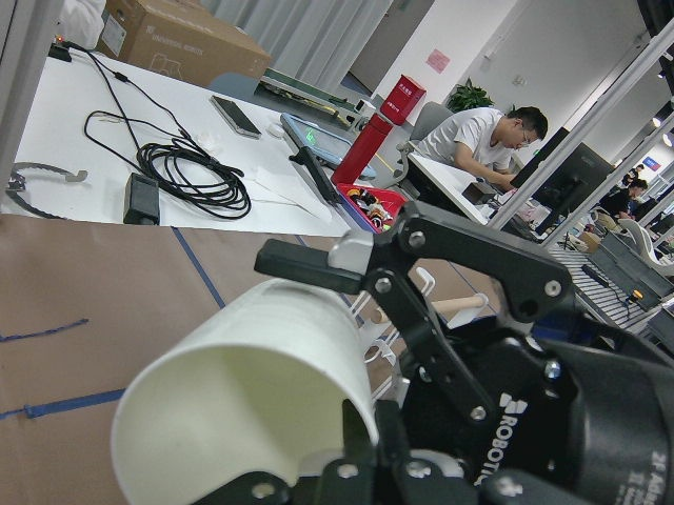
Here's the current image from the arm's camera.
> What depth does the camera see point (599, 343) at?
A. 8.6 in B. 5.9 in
A
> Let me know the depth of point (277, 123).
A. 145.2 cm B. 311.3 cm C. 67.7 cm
A
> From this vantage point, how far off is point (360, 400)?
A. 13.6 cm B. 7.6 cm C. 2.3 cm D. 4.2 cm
A
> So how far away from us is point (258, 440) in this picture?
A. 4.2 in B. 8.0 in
B
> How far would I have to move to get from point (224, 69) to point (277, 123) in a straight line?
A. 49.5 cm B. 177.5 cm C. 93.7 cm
B
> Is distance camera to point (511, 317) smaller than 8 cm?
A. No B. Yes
A
